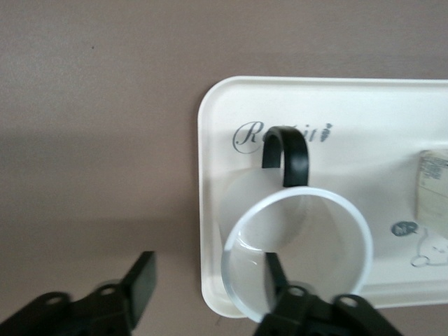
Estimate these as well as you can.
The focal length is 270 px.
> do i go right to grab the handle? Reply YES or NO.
YES
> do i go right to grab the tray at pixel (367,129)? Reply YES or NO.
YES
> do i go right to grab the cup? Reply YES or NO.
YES
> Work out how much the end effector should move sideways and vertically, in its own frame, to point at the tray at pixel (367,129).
right: 13.6 cm; up: 9.2 cm
